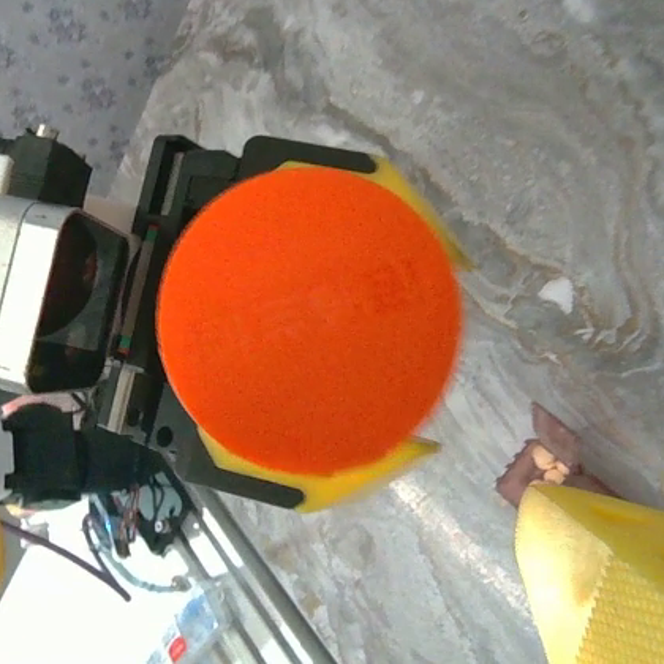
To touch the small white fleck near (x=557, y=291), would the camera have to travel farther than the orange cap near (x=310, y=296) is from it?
yes
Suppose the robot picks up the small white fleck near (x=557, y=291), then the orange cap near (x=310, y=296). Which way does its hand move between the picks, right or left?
left
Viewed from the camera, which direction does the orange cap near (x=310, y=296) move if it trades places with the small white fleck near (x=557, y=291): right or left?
right
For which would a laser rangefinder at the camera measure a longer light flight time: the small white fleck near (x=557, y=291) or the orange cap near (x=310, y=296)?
the small white fleck
